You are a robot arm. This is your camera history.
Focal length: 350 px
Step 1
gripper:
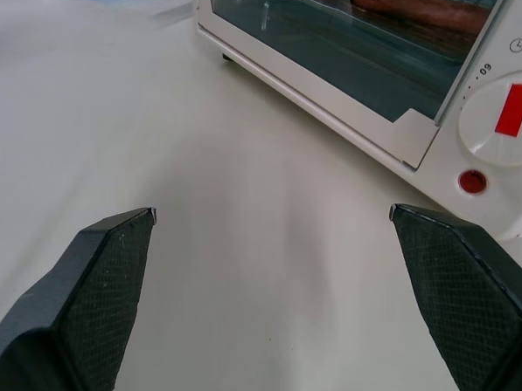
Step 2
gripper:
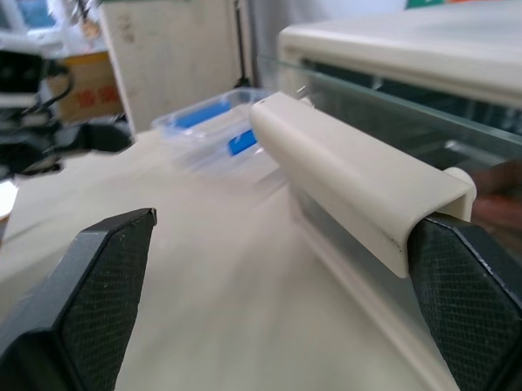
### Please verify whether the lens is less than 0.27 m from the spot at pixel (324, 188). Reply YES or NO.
YES

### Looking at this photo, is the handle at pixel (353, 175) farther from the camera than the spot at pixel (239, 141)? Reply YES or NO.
NO

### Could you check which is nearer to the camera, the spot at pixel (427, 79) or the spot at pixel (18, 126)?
spot at pixel (427, 79)

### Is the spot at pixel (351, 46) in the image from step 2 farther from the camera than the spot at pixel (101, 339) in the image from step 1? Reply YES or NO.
YES

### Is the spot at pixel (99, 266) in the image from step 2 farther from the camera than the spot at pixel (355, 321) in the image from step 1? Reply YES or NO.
NO

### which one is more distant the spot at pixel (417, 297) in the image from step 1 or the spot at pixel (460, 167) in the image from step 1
spot at pixel (460, 167) in the image from step 1

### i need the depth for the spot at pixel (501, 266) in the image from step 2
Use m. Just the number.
0.064

